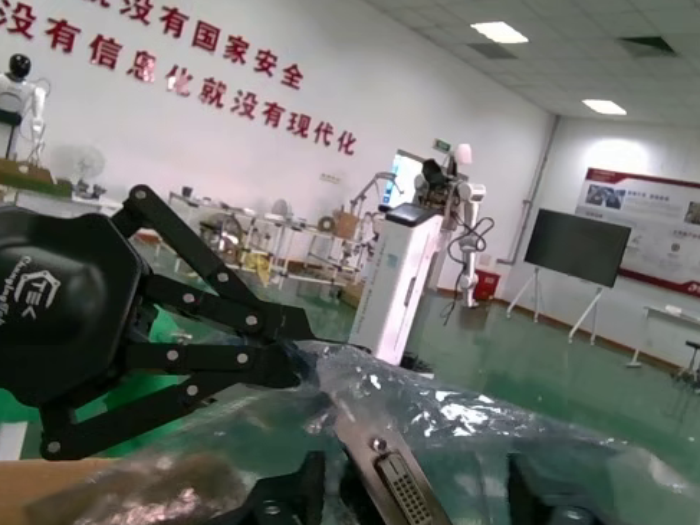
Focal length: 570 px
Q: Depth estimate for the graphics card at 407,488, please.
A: 161 millimeters.
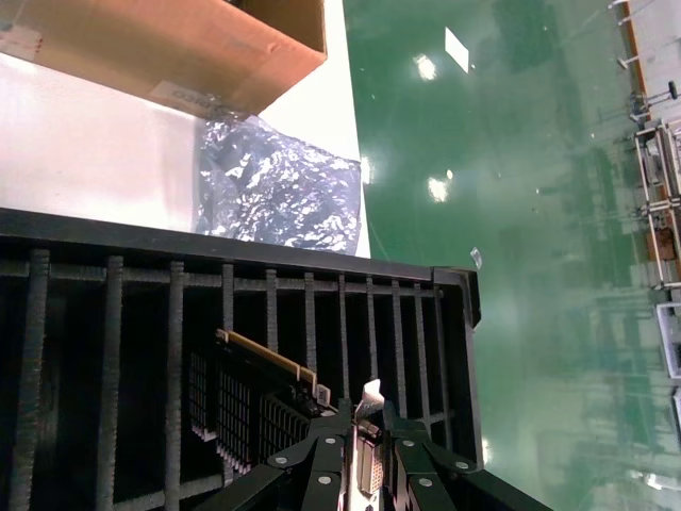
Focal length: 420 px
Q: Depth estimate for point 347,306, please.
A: 421 millimeters.
